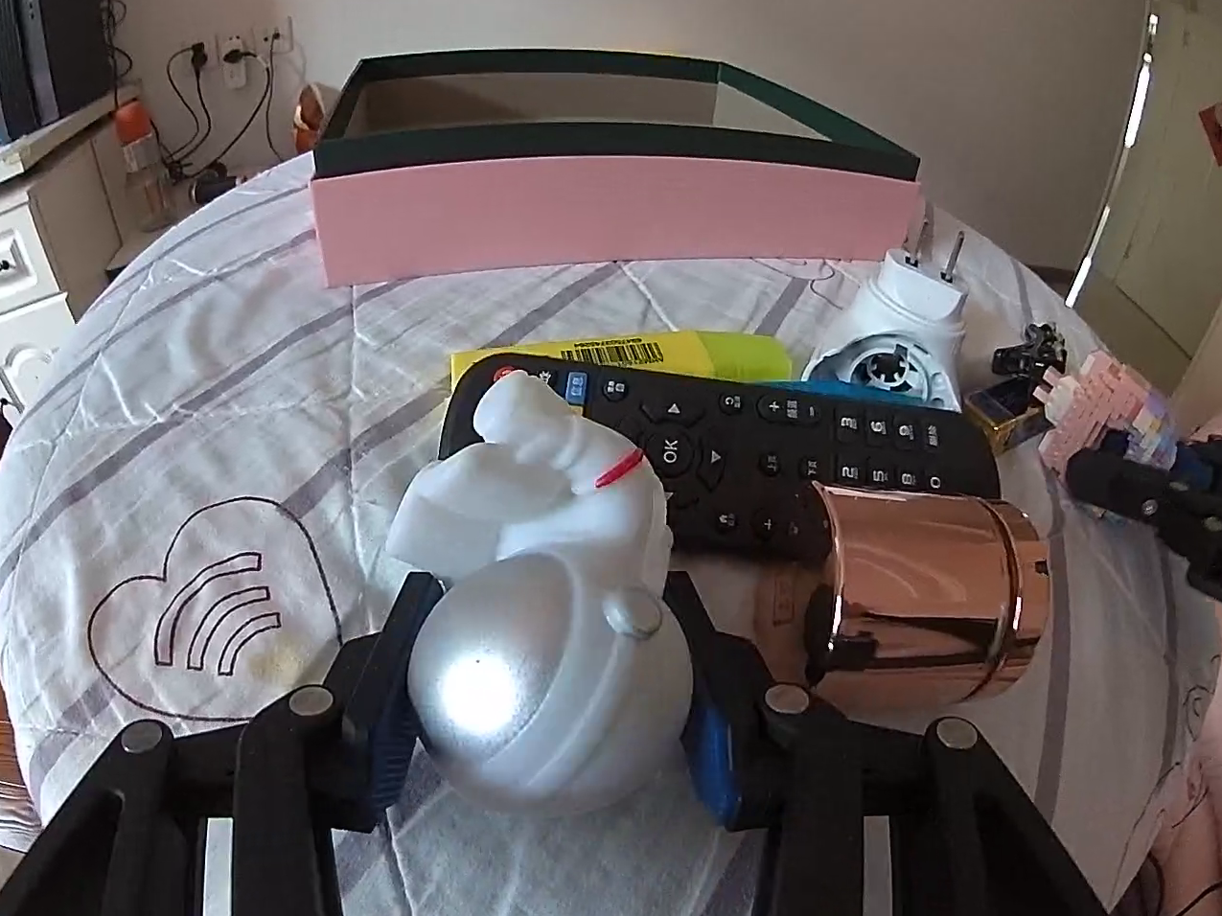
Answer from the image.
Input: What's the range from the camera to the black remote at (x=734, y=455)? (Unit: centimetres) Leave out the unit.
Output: 13.4
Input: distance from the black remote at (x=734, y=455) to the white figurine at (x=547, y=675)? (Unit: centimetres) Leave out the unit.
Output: 8.3
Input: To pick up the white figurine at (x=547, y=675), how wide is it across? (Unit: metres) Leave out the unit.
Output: 0.035
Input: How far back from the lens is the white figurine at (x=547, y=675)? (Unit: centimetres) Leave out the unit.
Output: 6.8
